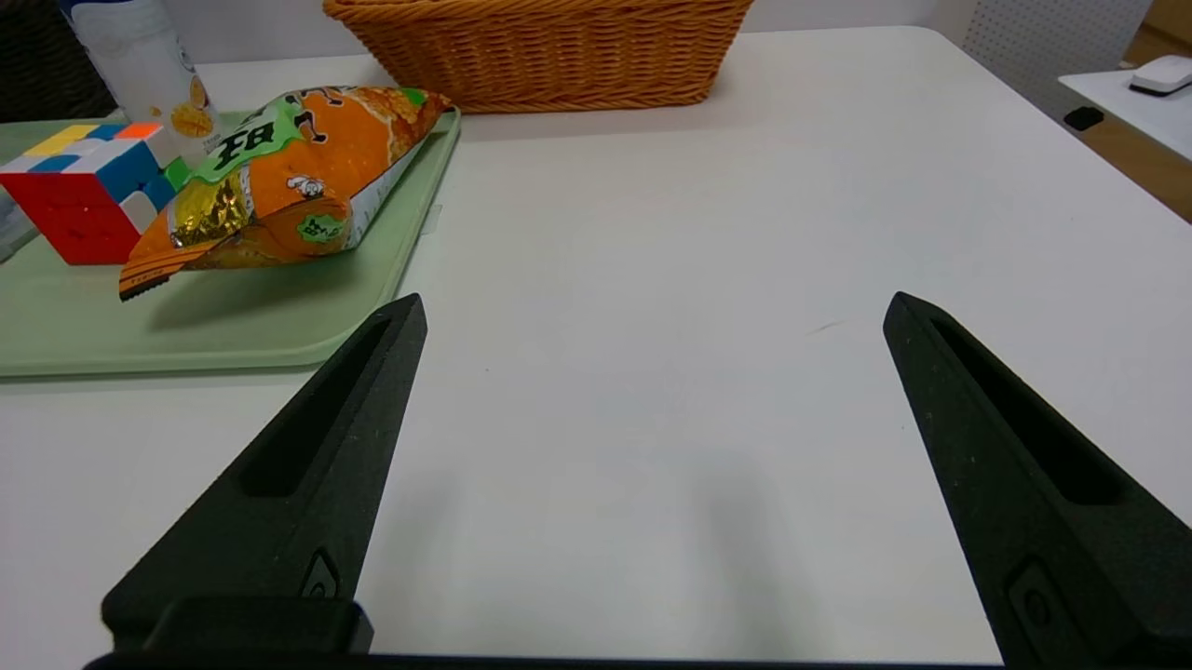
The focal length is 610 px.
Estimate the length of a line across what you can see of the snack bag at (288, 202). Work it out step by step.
Actual size ~ 8.0 cm
Opposite edges: (267, 105), (301, 261)
Size in the image = sqrt((301 - 267)**2 + (261 - 105)**2) = 160 px
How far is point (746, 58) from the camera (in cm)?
50.6
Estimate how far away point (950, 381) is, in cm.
10.2
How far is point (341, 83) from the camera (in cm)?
51.6
